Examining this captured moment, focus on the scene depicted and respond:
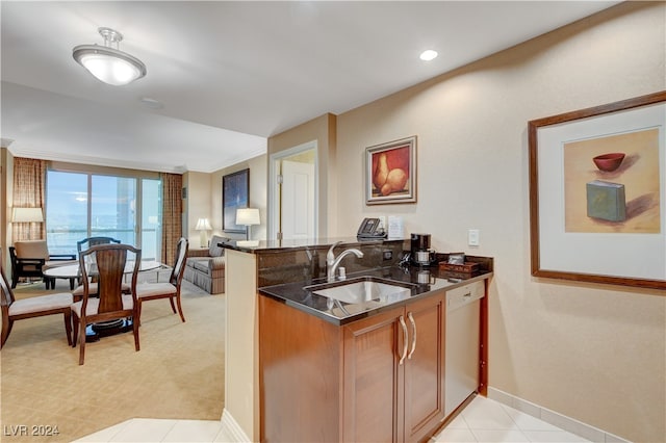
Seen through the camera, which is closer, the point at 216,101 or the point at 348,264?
the point at 348,264

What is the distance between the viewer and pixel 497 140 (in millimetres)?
2049

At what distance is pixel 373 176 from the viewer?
286cm

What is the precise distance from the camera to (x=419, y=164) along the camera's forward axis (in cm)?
250

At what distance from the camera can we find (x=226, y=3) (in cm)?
158

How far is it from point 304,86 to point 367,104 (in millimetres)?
692

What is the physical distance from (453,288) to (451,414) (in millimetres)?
810

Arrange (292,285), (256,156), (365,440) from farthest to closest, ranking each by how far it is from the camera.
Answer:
(256,156) → (292,285) → (365,440)

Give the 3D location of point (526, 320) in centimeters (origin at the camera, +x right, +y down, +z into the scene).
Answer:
(126, 65, 193)

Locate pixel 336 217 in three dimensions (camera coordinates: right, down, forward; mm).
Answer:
(40, -40, 3252)

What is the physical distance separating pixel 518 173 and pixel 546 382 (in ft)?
4.36

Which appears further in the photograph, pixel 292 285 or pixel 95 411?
pixel 95 411

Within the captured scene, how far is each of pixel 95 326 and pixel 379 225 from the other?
3.37 meters

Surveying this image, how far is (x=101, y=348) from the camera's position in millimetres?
2877

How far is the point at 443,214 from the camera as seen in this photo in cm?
235

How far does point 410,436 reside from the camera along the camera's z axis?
57.0 inches

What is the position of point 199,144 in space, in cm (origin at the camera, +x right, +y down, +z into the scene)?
(-240, -139, 529)

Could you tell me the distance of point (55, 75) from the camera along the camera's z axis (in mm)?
2324

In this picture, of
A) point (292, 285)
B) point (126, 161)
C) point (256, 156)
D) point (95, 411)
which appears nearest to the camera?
point (292, 285)

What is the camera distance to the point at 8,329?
2678mm

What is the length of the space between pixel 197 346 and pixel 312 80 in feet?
8.95

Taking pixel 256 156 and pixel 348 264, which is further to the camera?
pixel 256 156

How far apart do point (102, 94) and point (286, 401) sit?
3.05 meters
